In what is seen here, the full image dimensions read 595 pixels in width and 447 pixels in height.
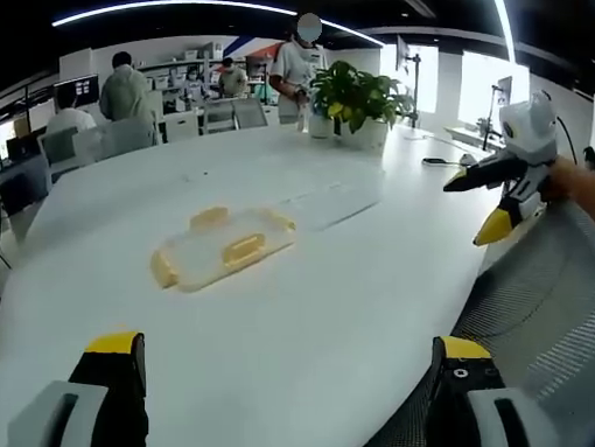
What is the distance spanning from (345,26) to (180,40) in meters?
4.328

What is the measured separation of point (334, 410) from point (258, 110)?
3026 mm

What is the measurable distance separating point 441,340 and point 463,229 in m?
0.383

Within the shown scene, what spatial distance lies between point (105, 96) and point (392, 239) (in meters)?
2.934

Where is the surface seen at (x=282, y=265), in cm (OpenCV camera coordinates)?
(-1.8, 5.1, 29.8)

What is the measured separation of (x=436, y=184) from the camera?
1.927 ft

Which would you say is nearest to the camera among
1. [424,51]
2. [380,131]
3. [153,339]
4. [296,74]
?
[153,339]

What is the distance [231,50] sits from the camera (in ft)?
17.526

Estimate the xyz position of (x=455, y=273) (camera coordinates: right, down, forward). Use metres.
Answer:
(0.216, 0.068, 0.282)

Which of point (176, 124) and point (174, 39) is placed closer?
point (176, 124)

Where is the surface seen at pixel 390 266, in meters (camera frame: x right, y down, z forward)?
(0.119, 0.055, 0.298)

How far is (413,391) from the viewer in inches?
6.04

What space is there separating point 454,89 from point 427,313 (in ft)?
20.736

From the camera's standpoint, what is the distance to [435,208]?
0.457 metres

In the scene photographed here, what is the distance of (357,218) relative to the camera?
40.5 cm

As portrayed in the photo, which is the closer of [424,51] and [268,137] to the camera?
[268,137]

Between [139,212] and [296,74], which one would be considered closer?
[139,212]

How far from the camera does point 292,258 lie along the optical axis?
309 millimetres

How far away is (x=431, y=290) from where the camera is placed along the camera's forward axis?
0.259 meters

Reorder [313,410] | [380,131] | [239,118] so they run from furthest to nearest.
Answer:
[239,118], [380,131], [313,410]

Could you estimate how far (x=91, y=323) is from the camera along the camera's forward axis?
18.2 cm

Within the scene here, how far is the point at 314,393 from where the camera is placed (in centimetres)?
15.9

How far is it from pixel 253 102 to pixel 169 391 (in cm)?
306.6
